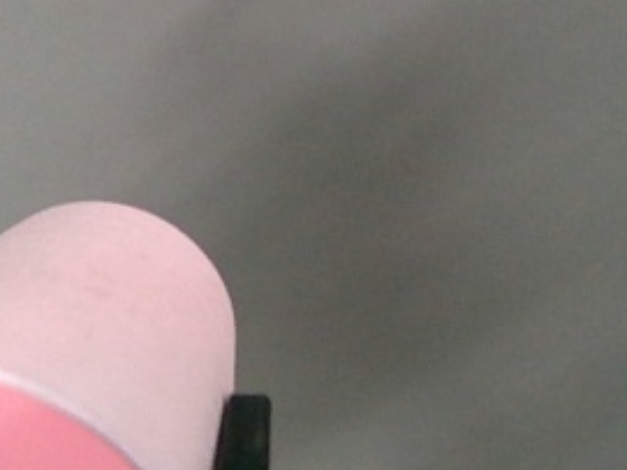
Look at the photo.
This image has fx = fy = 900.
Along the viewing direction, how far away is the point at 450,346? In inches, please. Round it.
26 in

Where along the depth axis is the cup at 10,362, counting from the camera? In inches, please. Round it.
4 in

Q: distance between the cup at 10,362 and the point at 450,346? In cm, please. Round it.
57 cm

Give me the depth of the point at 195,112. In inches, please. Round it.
22 in

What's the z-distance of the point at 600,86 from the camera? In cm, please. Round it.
55 cm

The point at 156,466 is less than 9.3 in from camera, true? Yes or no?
Yes

